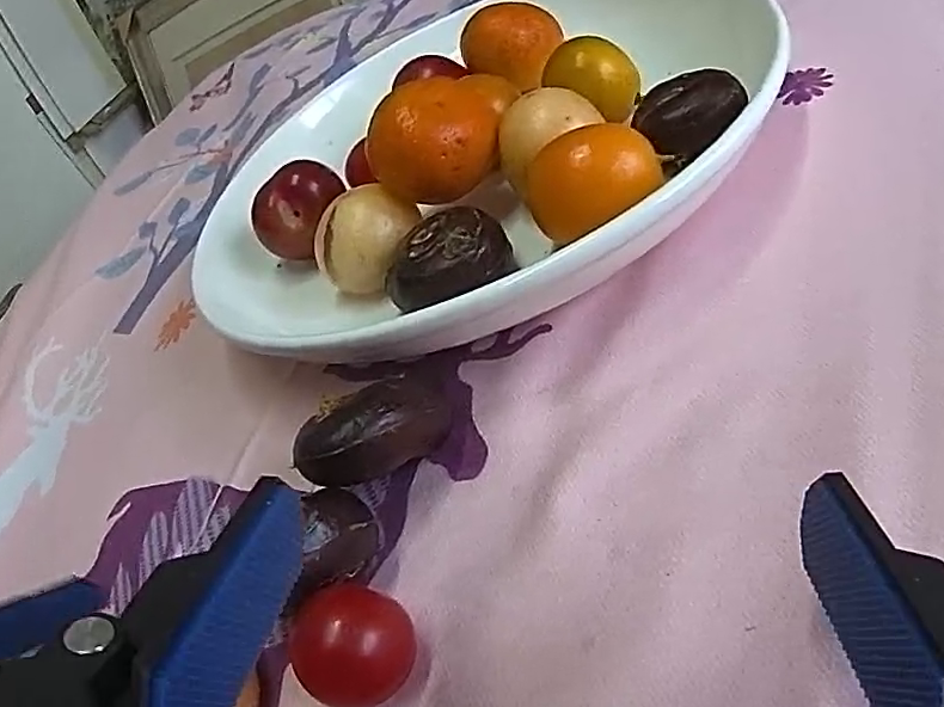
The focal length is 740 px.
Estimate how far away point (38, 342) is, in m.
0.374
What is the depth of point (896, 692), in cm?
7.4
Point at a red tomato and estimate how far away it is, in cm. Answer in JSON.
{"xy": [355, 646], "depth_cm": 14.3}
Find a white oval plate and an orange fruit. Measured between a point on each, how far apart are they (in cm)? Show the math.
White oval plate: at (673, 16), depth ≈ 31.4 cm
Orange fruit: at (594, 172), depth ≈ 20.6 cm
Gap in the image plane ≈ 10.0 cm
Depth gap = 31.4 - 20.6 = 10.8 cm
Distance = √(gap in the image plane² + depth gap²) = √(10.0² + 10.8²) = 14.7 cm
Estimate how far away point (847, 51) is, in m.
0.272
